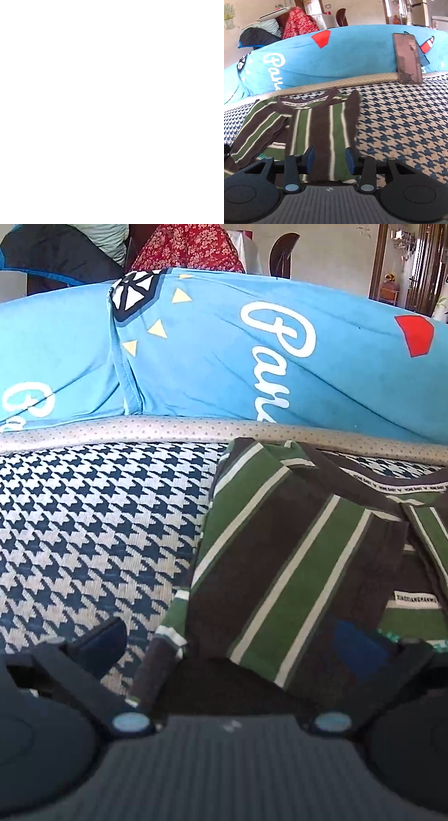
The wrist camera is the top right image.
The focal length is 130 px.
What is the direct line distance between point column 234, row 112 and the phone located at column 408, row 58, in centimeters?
My estimate is 64.3 centimeters.
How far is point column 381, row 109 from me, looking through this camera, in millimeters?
261 millimeters.
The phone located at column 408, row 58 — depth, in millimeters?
I'd estimate 311 millimeters.
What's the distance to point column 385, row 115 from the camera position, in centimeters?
Point column 385, row 115 sits about 24.6 centimeters away.
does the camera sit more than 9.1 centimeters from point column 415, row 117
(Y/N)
Y
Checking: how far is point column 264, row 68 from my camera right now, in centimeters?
The camera is 38.5 centimeters from point column 264, row 68.
